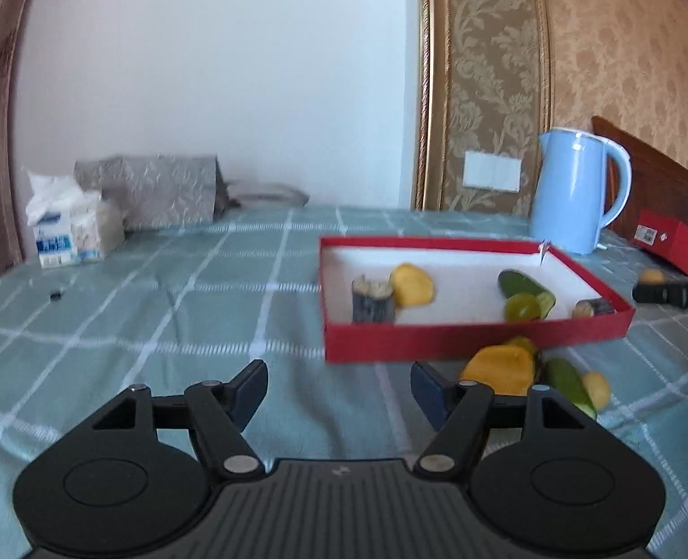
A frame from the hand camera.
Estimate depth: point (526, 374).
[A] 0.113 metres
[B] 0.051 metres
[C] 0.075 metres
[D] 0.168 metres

D

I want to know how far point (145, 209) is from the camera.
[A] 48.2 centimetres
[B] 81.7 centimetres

A

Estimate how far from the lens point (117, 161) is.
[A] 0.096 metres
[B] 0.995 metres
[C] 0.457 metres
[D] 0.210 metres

C

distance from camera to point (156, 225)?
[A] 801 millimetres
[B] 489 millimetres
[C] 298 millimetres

B

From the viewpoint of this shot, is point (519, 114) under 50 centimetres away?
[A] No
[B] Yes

A

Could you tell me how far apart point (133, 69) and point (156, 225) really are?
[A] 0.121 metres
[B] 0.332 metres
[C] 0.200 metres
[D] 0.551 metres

D

